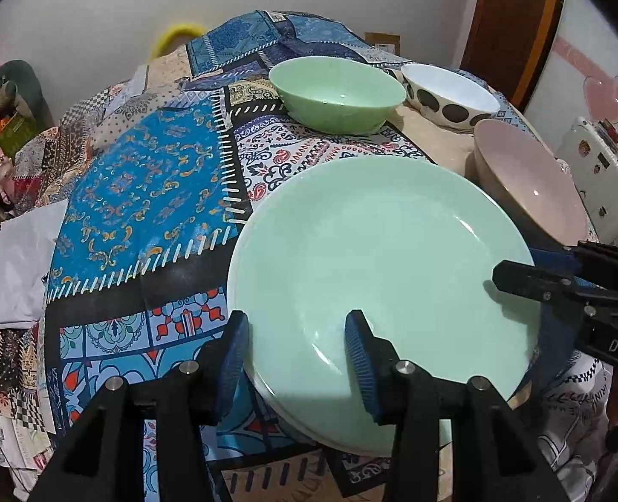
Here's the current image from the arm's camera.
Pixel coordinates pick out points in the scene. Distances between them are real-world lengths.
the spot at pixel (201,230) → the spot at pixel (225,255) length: 1.2 inches
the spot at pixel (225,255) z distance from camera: 6.9 inches
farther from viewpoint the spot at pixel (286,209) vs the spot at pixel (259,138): the spot at pixel (259,138)
